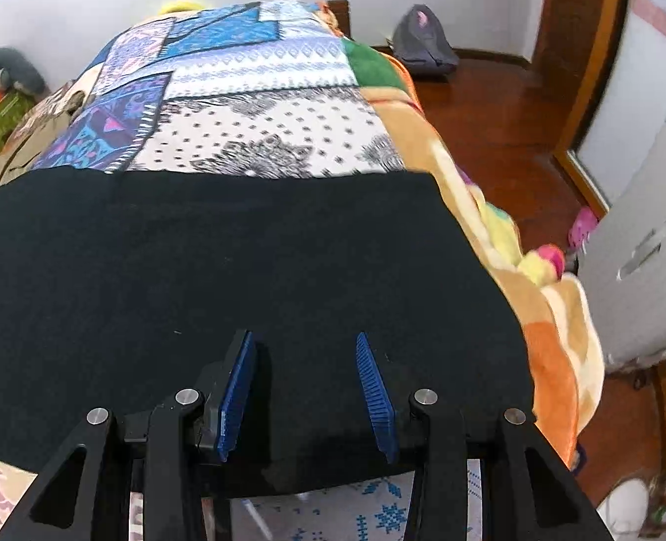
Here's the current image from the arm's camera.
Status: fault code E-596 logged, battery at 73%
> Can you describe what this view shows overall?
A black gripper with blue ridged pads reaches over a dark piece of fabric spread on top of patterned, colorful bedding. Behind it is a room with a reddish-brown floor, a dark gray bag near the wall, and a wooden door frame on the right.
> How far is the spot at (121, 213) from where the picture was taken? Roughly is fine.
Approximately 150 mm.
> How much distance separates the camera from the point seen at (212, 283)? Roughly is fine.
That's 139 mm.
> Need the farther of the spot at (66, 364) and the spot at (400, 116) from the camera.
Looks like the spot at (400, 116).
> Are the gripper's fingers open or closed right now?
The gripper is open, with a clear gap between its two blue pads.
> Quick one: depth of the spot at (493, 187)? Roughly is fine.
Looks like 915 mm.
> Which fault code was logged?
The logged fault code is E-596.
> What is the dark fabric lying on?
It is lying on colorful patterned bedding.
